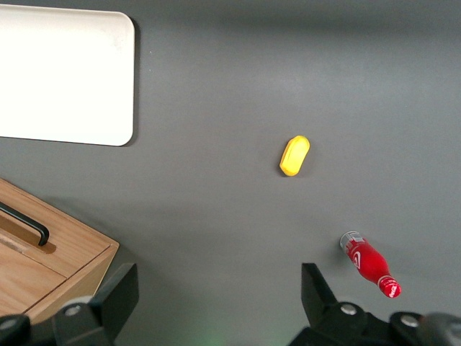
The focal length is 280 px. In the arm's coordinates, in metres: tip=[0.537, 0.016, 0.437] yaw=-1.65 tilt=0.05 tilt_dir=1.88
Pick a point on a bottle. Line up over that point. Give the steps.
Bottle: pixel (370, 263)
Where the gripper would land: (239, 168)
Error right in the picture ~ 0.232 m
Error up in the picture ~ -0.157 m
Picture right, in the arm's axes = (cos(yaw), sin(yaw)) = (cos(-1.65), sin(-1.65)) = (-0.079, -0.997)
Picture up, in the arm's axes = (-sin(yaw), cos(yaw)) = (0.997, -0.079)
Move = error right * picture right + error up * picture up = 0.232 * (-0.079, -0.997) + (-0.157) * (0.997, -0.079) = (-0.175, -0.219) m
Target = tip + move = (0.537, 0.016) + (-0.175, -0.219) = (0.362, -0.203) m
Length of the move = sqrt((-0.175)**2 + (-0.219)**2) = 0.280 m
Lined up to begin with (within 0.02 m)? 0.280 >= 0.02, so no
